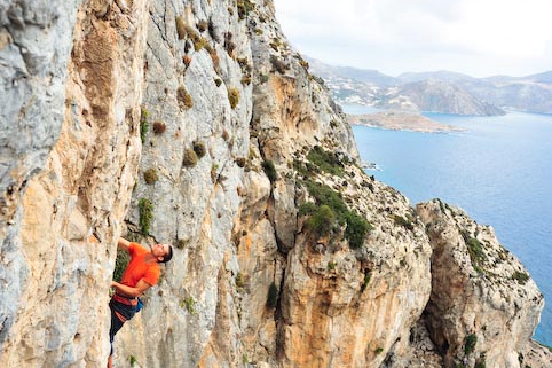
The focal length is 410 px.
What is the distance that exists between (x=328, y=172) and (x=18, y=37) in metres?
33.8

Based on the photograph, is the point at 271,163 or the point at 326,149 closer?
the point at 271,163

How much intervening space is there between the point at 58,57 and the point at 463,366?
4631 centimetres

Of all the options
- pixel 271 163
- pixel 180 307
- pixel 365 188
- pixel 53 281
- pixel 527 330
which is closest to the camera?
pixel 53 281

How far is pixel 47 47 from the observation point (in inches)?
244

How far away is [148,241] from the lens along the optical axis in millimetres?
16038

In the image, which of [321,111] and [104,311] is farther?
[321,111]

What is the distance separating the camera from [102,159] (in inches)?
393

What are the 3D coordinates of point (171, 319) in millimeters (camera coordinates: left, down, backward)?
(4480, 5769, -17089)

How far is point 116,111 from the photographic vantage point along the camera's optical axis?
33.5 feet

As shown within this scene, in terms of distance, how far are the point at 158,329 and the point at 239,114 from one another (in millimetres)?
13186

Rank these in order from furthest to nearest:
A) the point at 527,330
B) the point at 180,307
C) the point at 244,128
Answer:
the point at 527,330 → the point at 244,128 → the point at 180,307

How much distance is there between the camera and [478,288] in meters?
42.9

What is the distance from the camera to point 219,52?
71.1ft

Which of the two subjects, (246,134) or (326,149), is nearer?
(246,134)

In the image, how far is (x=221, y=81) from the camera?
68.8ft

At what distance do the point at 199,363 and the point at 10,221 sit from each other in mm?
15688

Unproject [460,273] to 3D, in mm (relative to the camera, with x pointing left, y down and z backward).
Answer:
(-19270, 9357, -43423)

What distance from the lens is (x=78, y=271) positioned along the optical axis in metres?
9.49

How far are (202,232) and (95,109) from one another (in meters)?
10.8

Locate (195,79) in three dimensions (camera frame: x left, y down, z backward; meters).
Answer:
(3.65, -4.69, -18.32)

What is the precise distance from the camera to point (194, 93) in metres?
18.3

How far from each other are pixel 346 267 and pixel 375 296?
4.02m
